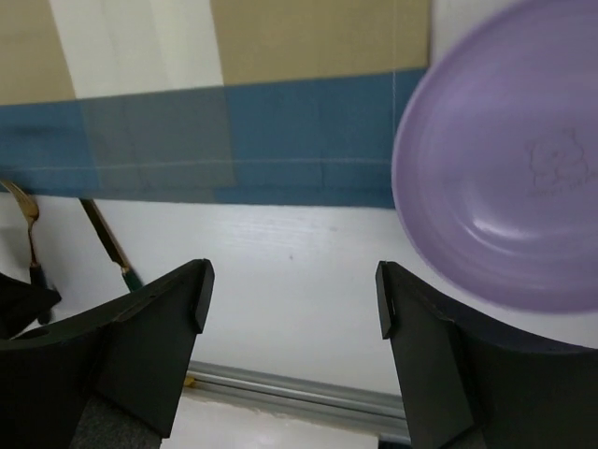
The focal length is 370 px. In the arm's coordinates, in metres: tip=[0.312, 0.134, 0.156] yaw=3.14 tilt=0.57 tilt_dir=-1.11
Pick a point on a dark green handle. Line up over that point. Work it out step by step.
Dark green handle: at (132, 275)
Spot straight below the gripper: (353, 183)
Gap right in the picture ≈ -0.219 m
Gap up in the picture ≈ -0.109 m
Picture right, in the arm's axes = (cos(yaw), sin(yaw)) = (cos(3.14), sin(3.14)) = (-1.000, 0.002)
Picture up, in the arm's axes = (-sin(yaw), cos(yaw)) = (-0.002, -1.000)
Move = gap right × picture right + gap up × picture up = -0.219 × (-1.000, 0.002) + (-0.109) × (-0.002, -1.000) = (0.219, 0.109) m
Goal = tip + move = (0.312, 0.134) + (0.219, 0.109) = (0.531, 0.243) m
Distance to move = √(0.219² + 0.109²) = 0.245 m
Lined up before the move (within 0.02 m)? 0.245 ≥ 0.02, so no
